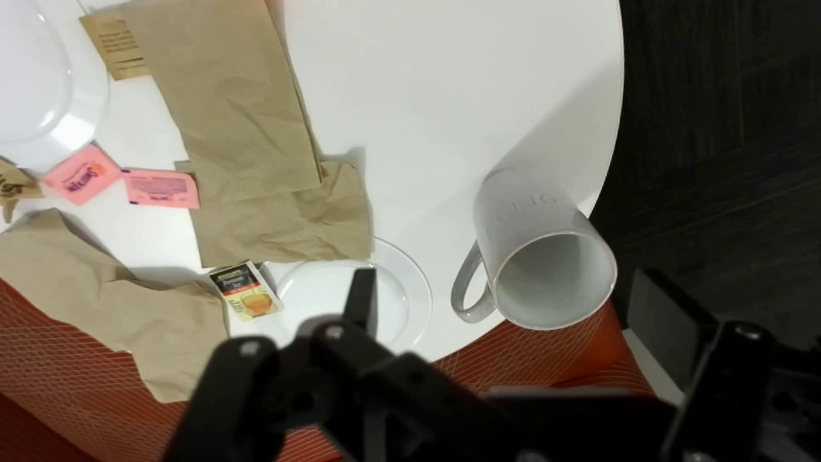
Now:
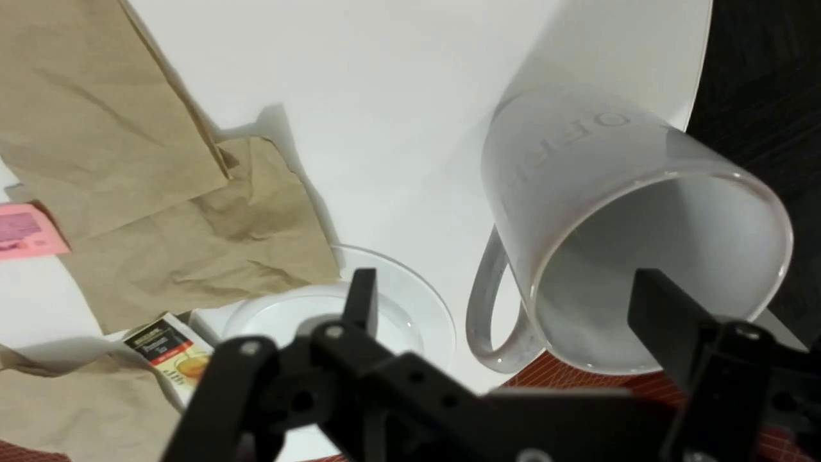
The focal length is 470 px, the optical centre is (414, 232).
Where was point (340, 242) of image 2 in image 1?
[375, 235]
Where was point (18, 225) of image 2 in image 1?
[173, 186]
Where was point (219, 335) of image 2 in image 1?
[276, 283]
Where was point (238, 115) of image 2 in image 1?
[337, 148]
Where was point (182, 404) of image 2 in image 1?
[230, 331]
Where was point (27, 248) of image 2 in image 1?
[172, 201]
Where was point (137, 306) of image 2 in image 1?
[229, 252]
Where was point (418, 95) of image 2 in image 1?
[445, 158]
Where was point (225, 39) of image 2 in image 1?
[344, 107]
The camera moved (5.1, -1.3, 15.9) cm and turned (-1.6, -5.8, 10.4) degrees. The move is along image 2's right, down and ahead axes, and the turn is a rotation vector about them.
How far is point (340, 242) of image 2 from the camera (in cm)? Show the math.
Match in image 1: (375, 235)
Lens distortion: small
Corrected for the turn = (375, 235) rotated by (1.6, 5.8, -10.4) degrees = (422, 225)
Parallax in x = 422 - 340 = 82 px
Pixels from centre = 422 - 414 = 8 px
Depth = (focal length * move right - pixels from centre * move ahead) / parallax = (470 * 5.1 - 8 * 15.9) / 82 = (2397 - 127.2) / 82 = 2269.8 / 82 = 27.7 cm
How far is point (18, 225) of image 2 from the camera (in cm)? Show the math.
Match in image 1: (173, 186)
Lens distortion: small
Corrected for the turn = (173, 186) rotated by (1.6, 5.8, -10.4) degrees = (224, 213)
Parallax in x = 224 - 18 = 206 px
Pixels from centre = 224 - 414 = -190 px
Depth = (focal length * move right - pixels from centre * move ahead) / parallax = (470 * 5.1 - (-190) * 15.9) / 206 = (2397 - (-3021)) / 206 = 5418 / 206 = 26.3 cm
